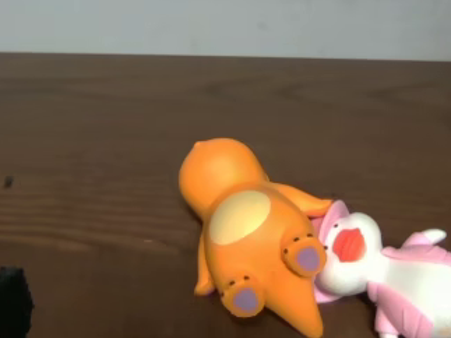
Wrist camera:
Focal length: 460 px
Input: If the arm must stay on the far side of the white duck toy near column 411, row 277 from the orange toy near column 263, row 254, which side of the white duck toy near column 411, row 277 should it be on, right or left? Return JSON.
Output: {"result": "right"}
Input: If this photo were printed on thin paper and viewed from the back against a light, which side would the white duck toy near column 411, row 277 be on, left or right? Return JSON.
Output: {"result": "left"}
